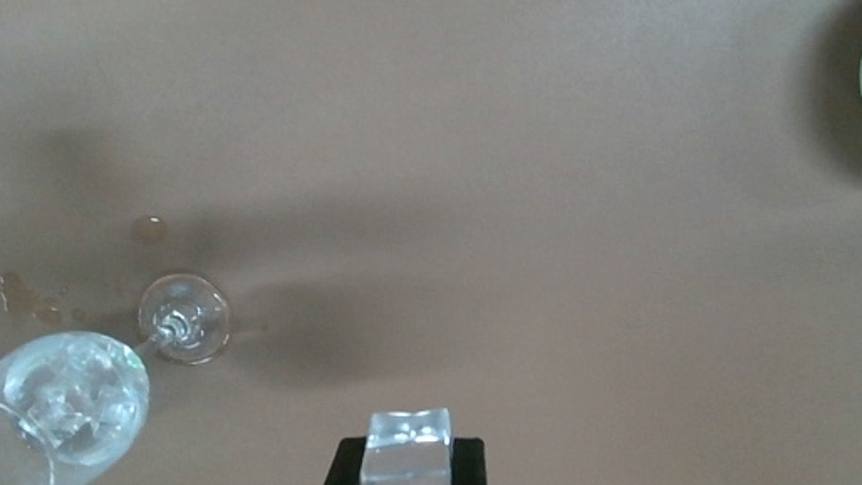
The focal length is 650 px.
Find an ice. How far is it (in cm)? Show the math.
Location: (410, 445)
Endpoints: (361, 479), (450, 479)
Span in the image = 450 − 361 = 89 px
Actual span ≈ 2.0 cm
Depth = focal length × actual span / span in the image = 650 × 2.0 / 89 = 14.6 cm
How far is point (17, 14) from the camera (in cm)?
43.4
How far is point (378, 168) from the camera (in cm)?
44.1
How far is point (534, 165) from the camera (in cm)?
43.5
